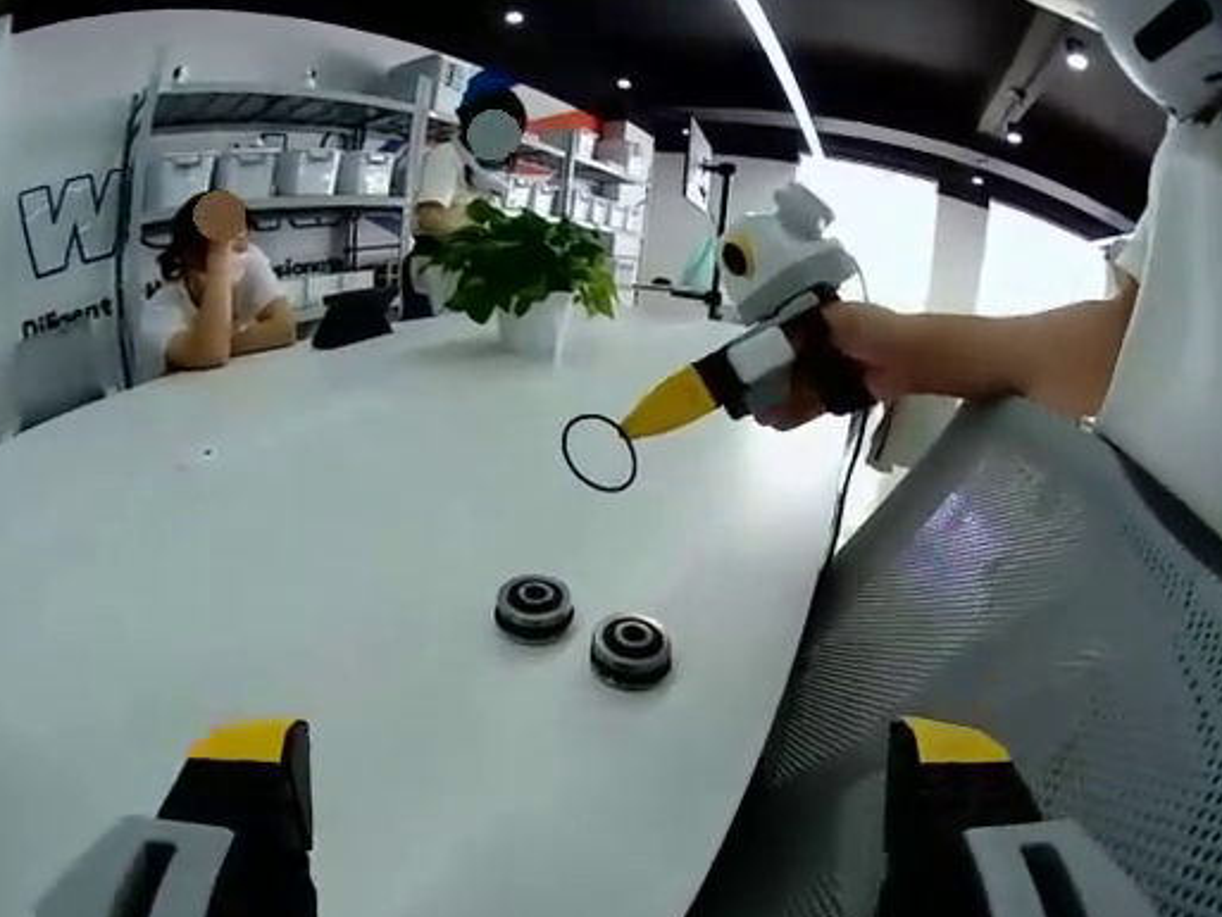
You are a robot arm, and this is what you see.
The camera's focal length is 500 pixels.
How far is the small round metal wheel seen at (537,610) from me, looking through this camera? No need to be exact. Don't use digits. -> Ten inches
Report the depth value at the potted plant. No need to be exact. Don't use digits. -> Thirty-three inches
